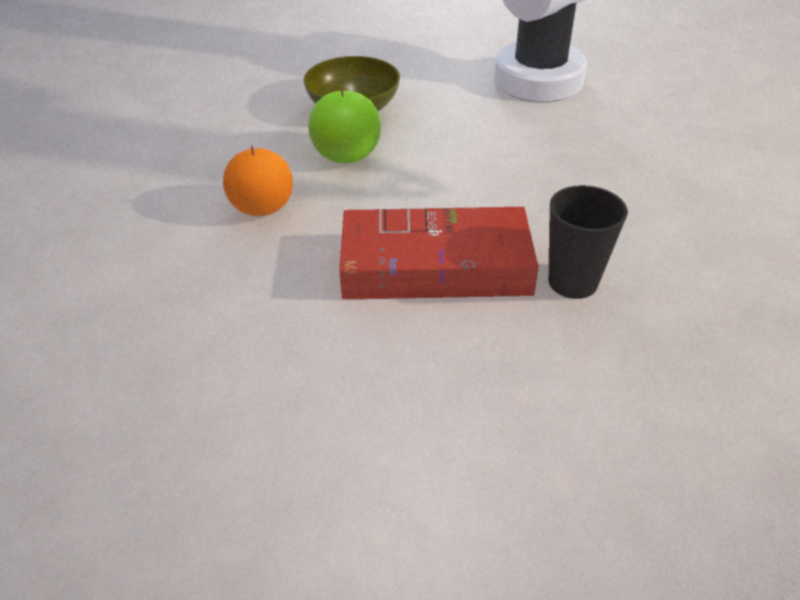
Operator: the depth at the box at (437, 253)? [centimetres] Number only.
Robot: 66.2
Operator: How far is the cup at (582, 246) from me, looking through this camera? [centimetres] Number only.
Robot: 61.6
Operator: Report the depth value at the bowl at (354, 78). [centimetres] Number only.
Robot: 95.2
